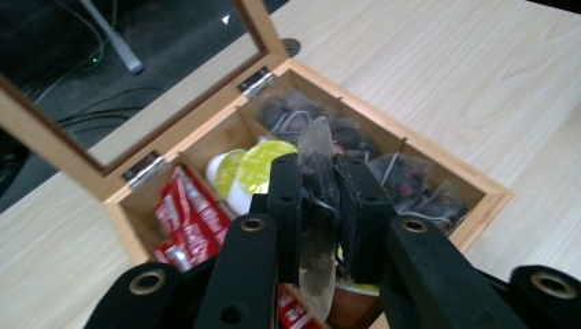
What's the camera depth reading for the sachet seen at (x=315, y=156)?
97 mm

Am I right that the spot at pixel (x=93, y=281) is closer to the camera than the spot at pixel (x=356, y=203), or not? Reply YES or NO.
NO

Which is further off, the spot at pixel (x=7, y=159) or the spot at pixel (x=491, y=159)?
The spot at pixel (x=7, y=159)

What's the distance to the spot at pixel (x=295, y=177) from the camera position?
91 mm

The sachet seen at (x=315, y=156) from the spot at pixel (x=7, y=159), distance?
1857 mm

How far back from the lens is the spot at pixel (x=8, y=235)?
363 mm

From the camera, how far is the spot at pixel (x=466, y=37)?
380 mm

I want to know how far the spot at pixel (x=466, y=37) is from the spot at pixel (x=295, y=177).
402 mm

